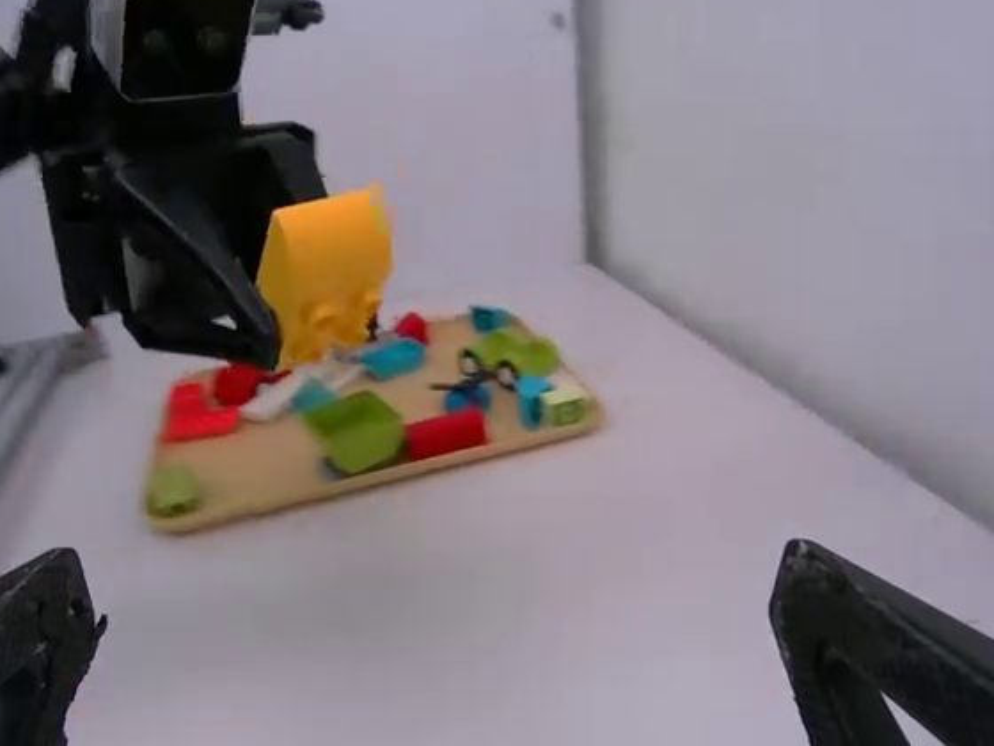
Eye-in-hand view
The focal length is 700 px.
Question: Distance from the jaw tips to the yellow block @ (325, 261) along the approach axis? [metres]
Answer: The yellow block @ (325, 261) is 0.107 metres ahead.

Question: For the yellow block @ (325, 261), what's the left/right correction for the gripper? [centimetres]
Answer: Roughly 2.9 centimetres left.

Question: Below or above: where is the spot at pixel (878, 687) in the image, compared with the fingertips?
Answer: The spot at pixel (878, 687) appears below the fingertips in the image.

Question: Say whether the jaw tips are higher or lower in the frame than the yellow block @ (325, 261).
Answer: In the frame, the jaw tips appear lower than the yellow block @ (325, 261).

